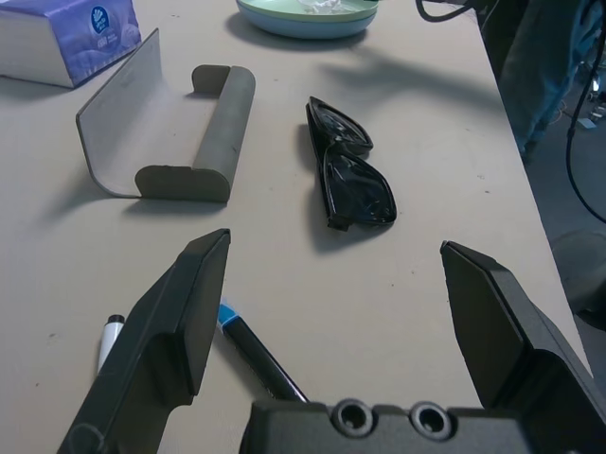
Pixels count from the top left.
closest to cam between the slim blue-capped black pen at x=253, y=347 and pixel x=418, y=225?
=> The slim blue-capped black pen at x=253, y=347
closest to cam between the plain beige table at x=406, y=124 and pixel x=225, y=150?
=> Pixel x=225, y=150
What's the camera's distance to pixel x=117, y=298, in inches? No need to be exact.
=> About 8 in
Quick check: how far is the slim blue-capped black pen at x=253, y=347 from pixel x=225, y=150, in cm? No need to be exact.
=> About 14 cm
